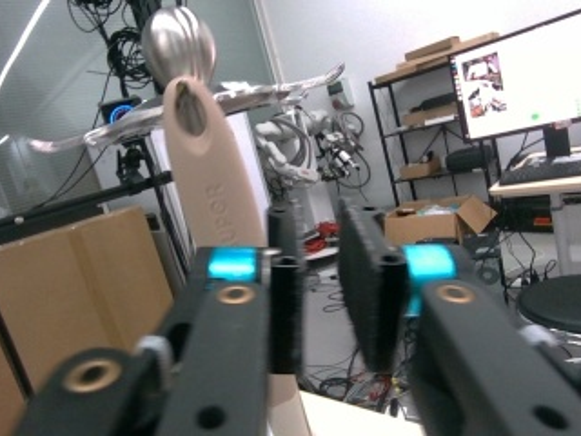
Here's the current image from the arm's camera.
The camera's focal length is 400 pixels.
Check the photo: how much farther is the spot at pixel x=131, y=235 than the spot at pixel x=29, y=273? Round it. 0.3 m
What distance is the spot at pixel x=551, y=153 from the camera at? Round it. 1.5 m
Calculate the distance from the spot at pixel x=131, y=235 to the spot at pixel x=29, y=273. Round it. 0.5 m
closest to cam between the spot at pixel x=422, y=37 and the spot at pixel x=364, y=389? The spot at pixel x=364, y=389
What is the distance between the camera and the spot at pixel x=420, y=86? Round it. 3.0 m
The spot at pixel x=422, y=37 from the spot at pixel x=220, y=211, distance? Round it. 3.2 m
